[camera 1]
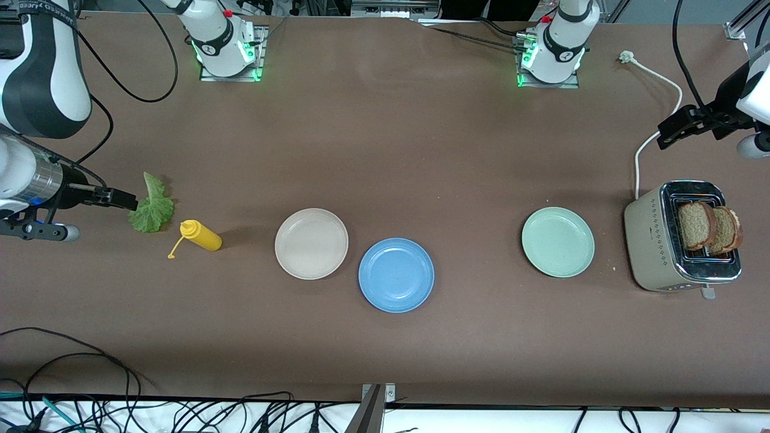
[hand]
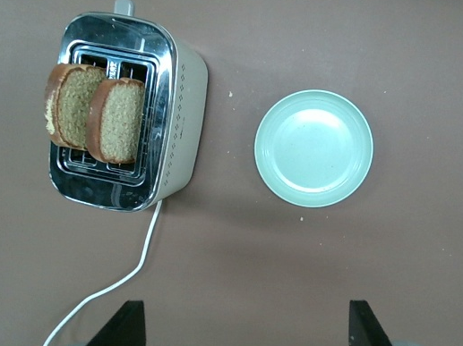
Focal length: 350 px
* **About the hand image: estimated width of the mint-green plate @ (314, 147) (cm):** 20.0
